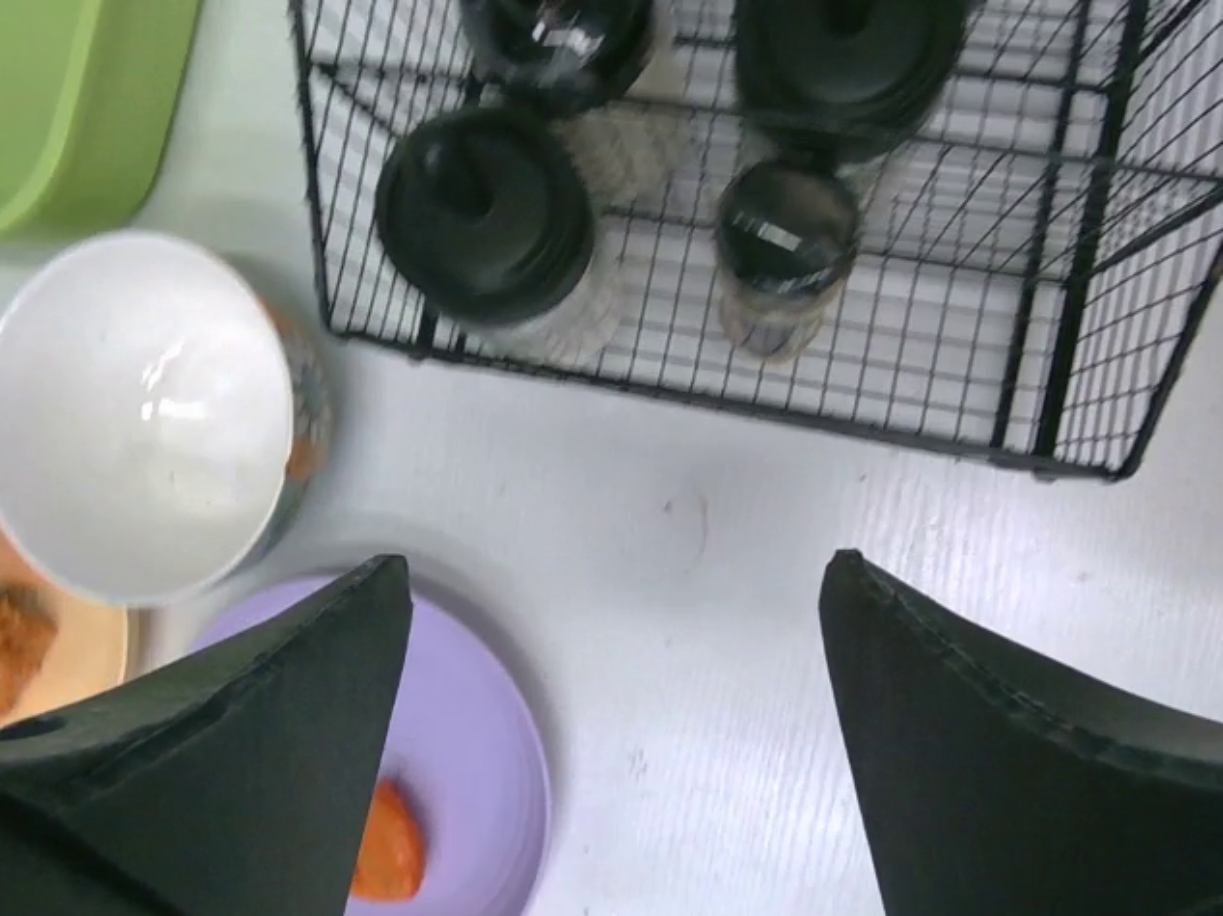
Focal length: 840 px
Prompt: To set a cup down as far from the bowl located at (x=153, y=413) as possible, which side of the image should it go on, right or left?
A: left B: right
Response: B: right

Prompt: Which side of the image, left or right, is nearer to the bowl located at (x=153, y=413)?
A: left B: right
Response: A: left

